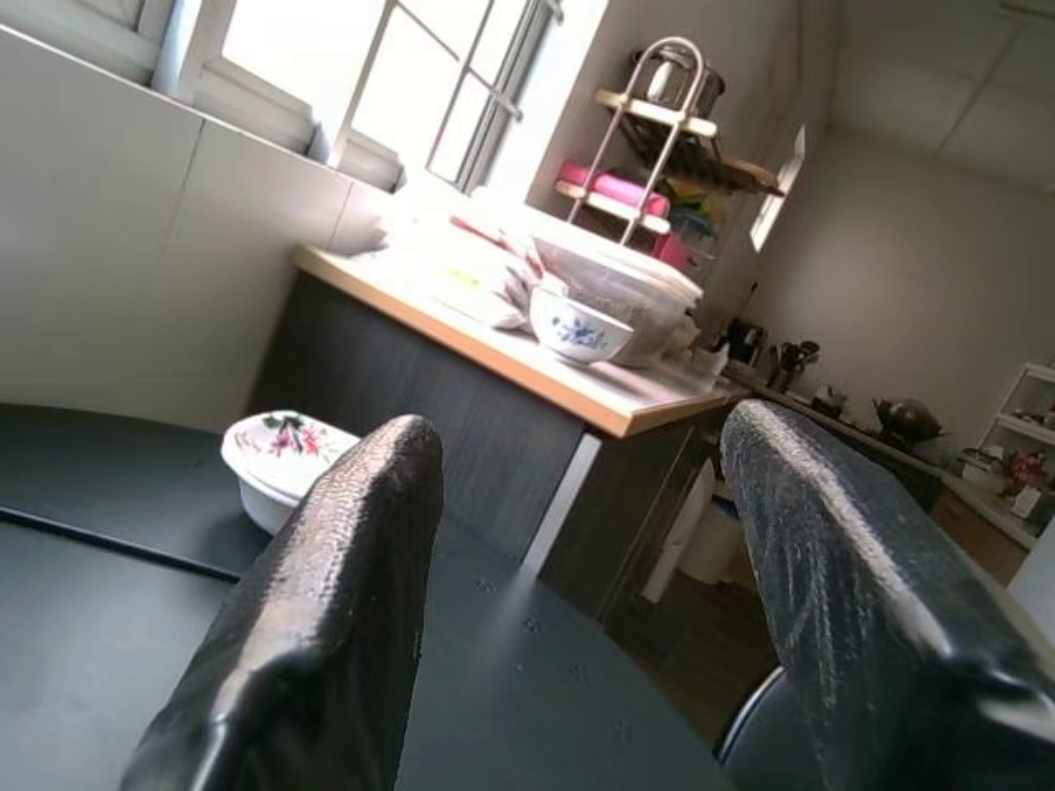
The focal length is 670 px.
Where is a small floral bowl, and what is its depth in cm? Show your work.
Position in the image: (569, 328)
Endpoints: (529, 311), (618, 352)
Apparent size = sqrt((618 - 529)^2 + (352 - 311)^2) = 98 px
True size: about 10.6 cm
Distance = focal length * true size / apparent size = 670 * 10.6 / 98 = 72.5 cm
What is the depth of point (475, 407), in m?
0.676
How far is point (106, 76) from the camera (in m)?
0.489
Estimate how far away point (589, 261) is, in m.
0.881
